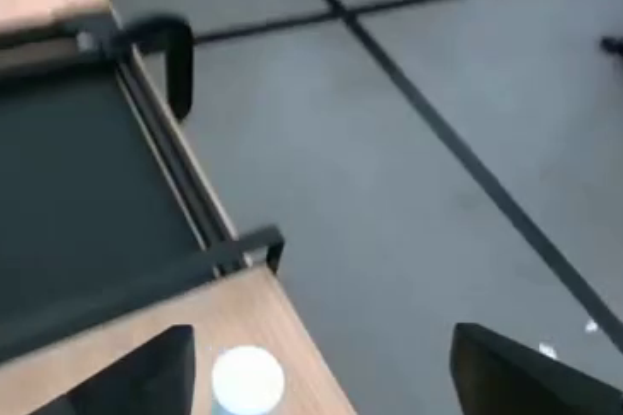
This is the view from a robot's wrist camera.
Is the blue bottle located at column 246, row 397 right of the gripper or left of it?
Left

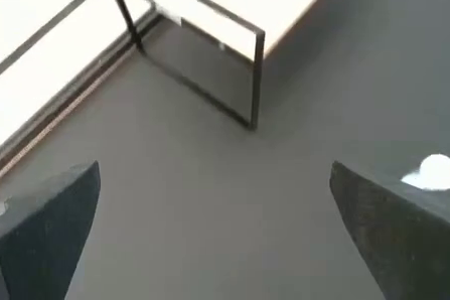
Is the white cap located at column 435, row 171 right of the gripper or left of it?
Right

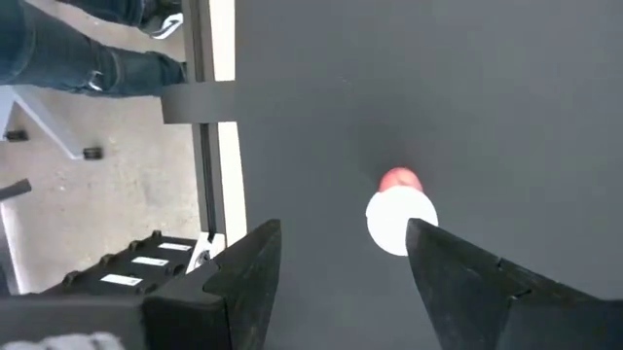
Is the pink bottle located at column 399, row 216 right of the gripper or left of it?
Right

